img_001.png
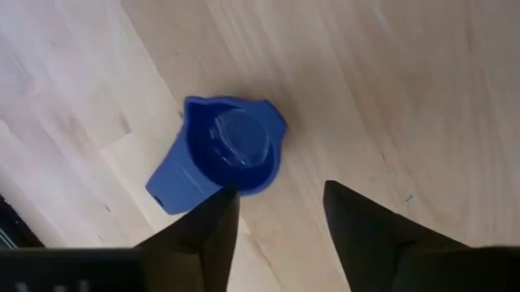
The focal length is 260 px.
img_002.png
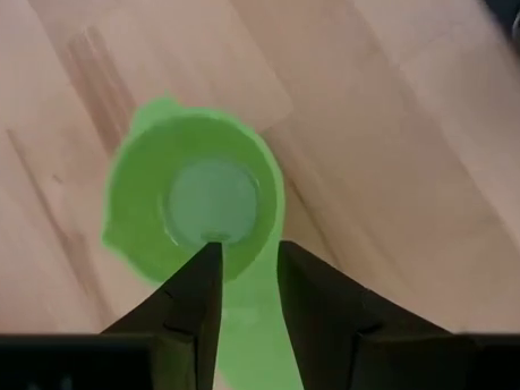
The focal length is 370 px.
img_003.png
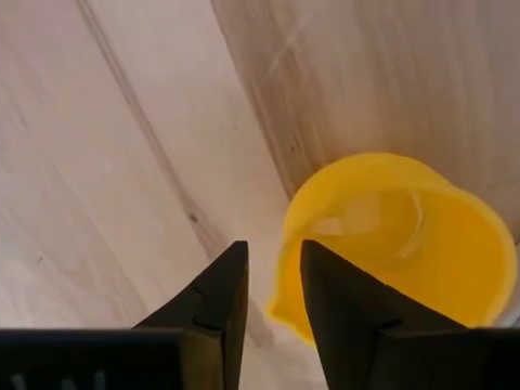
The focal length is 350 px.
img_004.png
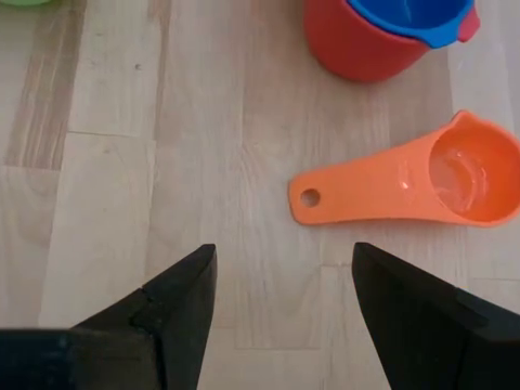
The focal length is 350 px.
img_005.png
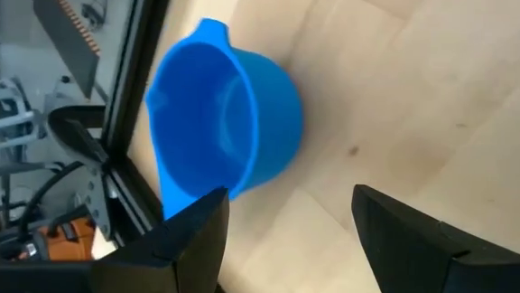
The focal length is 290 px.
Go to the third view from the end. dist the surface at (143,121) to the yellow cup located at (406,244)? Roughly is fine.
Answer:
Approx. 12 cm
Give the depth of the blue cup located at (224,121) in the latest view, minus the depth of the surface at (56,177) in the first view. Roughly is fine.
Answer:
-6 cm
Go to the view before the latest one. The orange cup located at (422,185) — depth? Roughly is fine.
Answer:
Approx. 19 cm
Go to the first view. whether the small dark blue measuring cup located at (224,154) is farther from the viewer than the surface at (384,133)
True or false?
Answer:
True
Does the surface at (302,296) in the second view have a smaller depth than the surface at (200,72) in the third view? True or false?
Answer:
True
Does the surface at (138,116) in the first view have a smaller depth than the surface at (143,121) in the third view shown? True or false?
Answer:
False
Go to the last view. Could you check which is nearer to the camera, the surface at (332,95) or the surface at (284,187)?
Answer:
The surface at (332,95)
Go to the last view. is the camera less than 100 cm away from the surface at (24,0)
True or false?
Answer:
False
